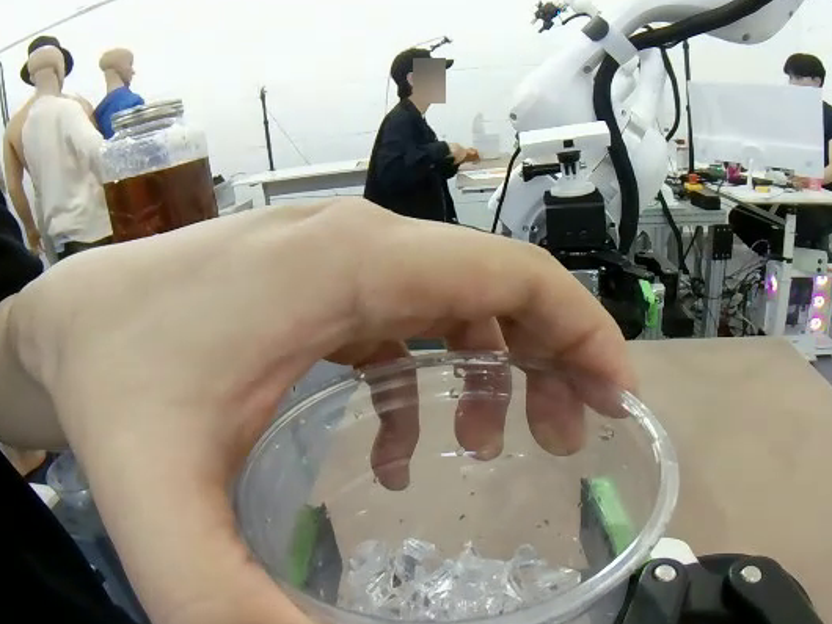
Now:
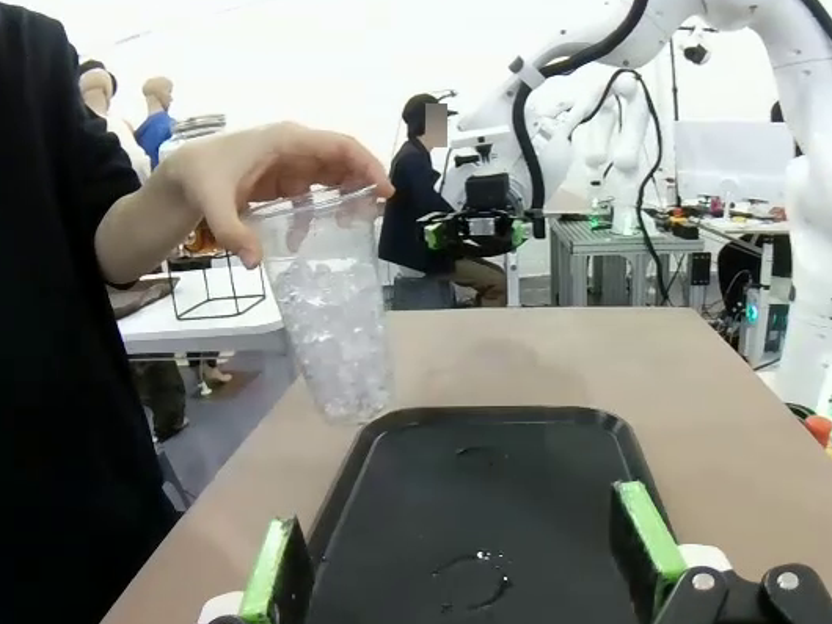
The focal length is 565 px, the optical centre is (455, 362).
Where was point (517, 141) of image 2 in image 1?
[609, 143]
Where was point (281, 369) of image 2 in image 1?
hidden
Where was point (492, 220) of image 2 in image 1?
[595, 273]
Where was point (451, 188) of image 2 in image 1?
[514, 207]
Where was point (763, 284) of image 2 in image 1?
[786, 257]
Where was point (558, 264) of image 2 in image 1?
hidden
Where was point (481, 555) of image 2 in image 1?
out of view
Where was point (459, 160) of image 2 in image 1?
[529, 170]
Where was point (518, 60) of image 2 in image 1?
[599, 22]
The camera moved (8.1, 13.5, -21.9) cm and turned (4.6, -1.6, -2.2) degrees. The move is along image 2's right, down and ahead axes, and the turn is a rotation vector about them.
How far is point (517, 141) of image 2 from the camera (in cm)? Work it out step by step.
Match in image 1: (609, 143)
Lens distortion: too large to triangulate
Depth by eye ≈ 72.9 cm
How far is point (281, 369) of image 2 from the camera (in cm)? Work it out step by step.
Match in image 1: hidden, so can't triangulate
Depth by eye ≈ 321.2 cm
